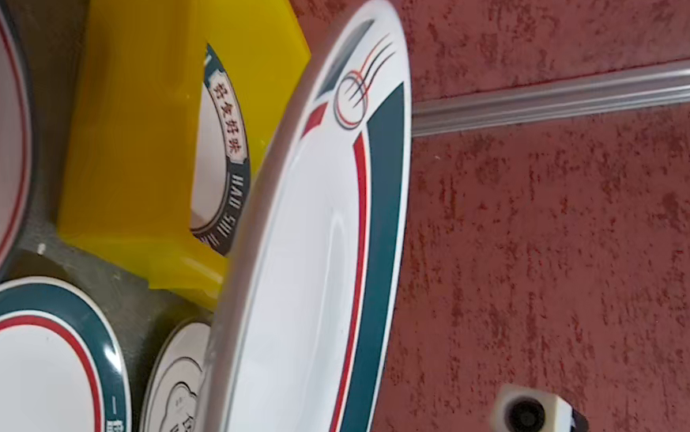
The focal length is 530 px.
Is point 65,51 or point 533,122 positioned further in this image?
point 533,122

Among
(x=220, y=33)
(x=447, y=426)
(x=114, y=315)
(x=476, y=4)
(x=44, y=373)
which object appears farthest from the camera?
(x=447, y=426)

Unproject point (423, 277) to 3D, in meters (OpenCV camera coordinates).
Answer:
(0.096, 0.081, 0.780)

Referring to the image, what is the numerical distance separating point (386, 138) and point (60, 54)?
23.4cm

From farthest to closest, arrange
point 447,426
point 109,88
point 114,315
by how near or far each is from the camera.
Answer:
point 447,426
point 114,315
point 109,88

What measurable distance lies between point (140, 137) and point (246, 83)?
0.894 ft

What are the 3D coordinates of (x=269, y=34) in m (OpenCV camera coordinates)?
(-0.071, -0.149, 0.487)

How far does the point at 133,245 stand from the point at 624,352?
61.7 centimetres

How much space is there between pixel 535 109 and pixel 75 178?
25.34 inches

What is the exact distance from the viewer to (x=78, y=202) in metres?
0.299

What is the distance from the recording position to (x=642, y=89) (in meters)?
0.782

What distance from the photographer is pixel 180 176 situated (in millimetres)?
276

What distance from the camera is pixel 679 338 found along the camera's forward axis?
0.711 meters

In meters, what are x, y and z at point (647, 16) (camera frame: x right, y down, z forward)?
(0.291, -0.186, 0.679)

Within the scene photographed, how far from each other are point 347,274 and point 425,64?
0.568 meters

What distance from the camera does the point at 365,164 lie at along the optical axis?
0.198 m

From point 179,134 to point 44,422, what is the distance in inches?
6.94

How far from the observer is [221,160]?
47.4 cm

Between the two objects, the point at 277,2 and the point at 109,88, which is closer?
the point at 109,88

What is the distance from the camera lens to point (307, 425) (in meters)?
0.185

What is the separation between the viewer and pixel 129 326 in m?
0.372

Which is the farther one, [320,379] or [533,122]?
[533,122]

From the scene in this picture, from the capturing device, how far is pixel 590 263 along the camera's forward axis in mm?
750
